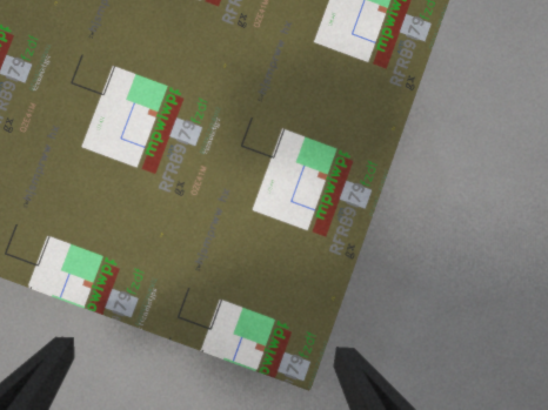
Sideways and up-down adjustment to point the claw at the book, in centimetres?
2.1 cm to the left and 5.1 cm up
Vertically, in the gripper's view, how far is the point at (134,111) from the jaws' center line, in centimetres?
6.2 cm up
What's the distance between the gripper's fingertips and the point at (339,391), in centimetres?
7.5 cm
What's the distance to the book from the camera position, in centimetres?
12.5 cm
Looking at the image, does the point at (134,111) sit to the right of the end effector? Yes or no?
No
What's the forward offset of the point at (134,111) from the fingertips along the tool axis, in centimetres?
4.0 cm
